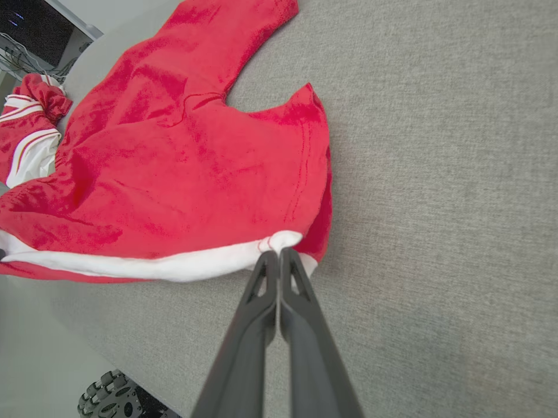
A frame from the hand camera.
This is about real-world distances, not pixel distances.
[request] need distance the spot at pixel <323, 19> to the spot at pixel <411, 282>
[reply] 8.3 inches
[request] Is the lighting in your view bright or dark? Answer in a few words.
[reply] Bright, even lighting
[request] What's the depth to the spot at pixel <156, 179>?
[reply] 9.2 inches
[request] How far away from the viewer does the spot at pixel <323, 19> sit?
[reply] 9.0 inches
[request] What's the depth to the garment at <163, 162>?
[reply] 9.3 inches
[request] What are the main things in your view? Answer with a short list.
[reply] Red and white garment, striped red and white fabric, grey surface, black wheel, gripper
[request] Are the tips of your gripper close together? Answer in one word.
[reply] Yes
